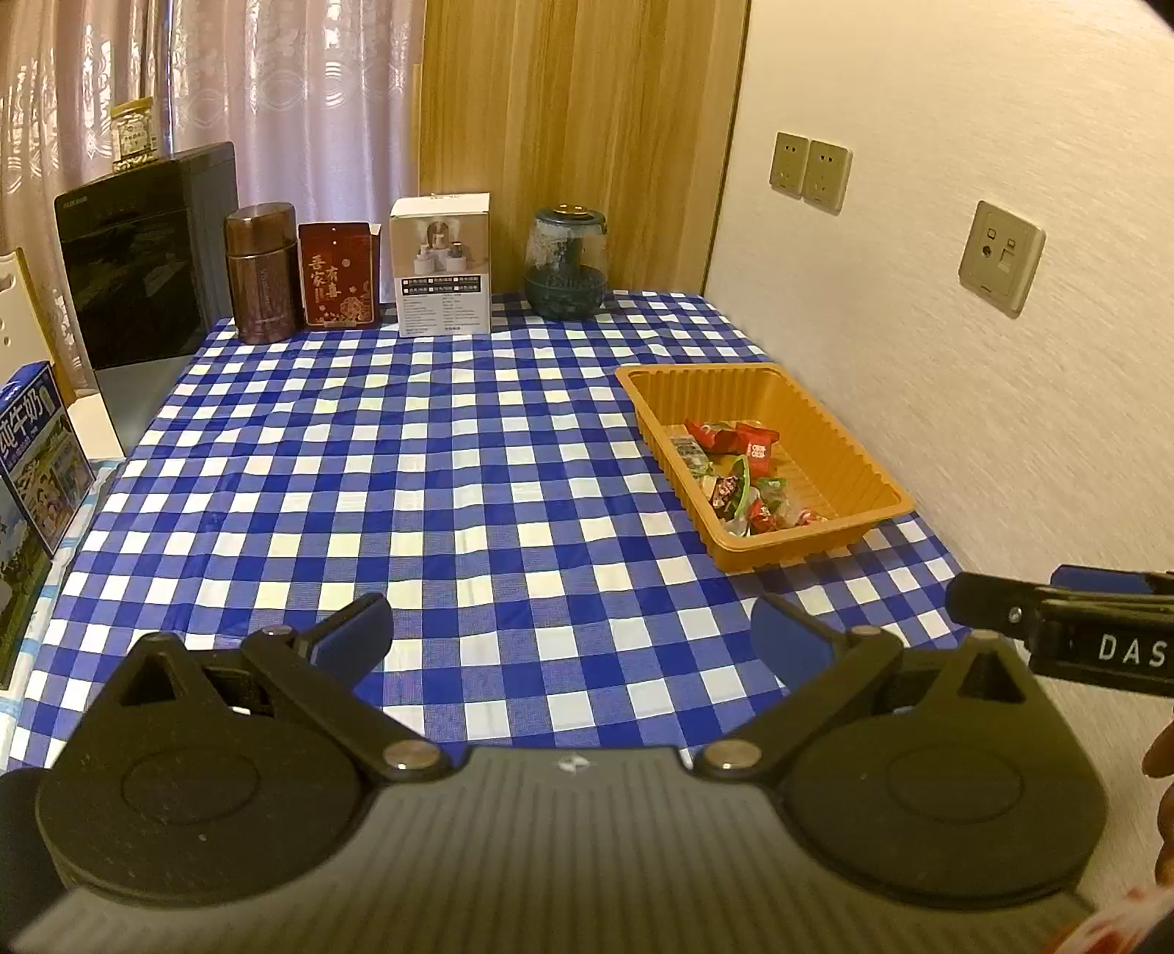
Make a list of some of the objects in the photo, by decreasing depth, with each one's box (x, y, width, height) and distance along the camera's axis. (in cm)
pink curtain: [169, 0, 254, 222], 123.2 cm
dark glass jar: [525, 204, 83, 116], 78.3 cm
black appliance: [55, 142, 183, 311], 71.3 cm
white cardboard box: [388, 193, 103, 143], 68.7 cm
wall socket: [770, 132, 41, 64], 65.5 cm
brown metal canister: [225, 203, 80, 141], 65.3 cm
wall socket: [801, 140, 51, 72], 58.8 cm
wrapped candy: [685, 420, 56, 35], 55.5 cm
wrapped candy: [736, 422, 43, 57], 54.0 cm
wrapped candy: [671, 435, 41, 46], 53.8 cm
orange plastic basket: [616, 363, 298, 209], 53.0 cm
wrapped candy: [711, 456, 47, 80], 48.3 cm
wrapped candy: [784, 506, 42, 22], 47.9 cm
wrapped candy: [747, 496, 32, 38], 47.1 cm
wall socket: [959, 201, 87, 116], 36.6 cm

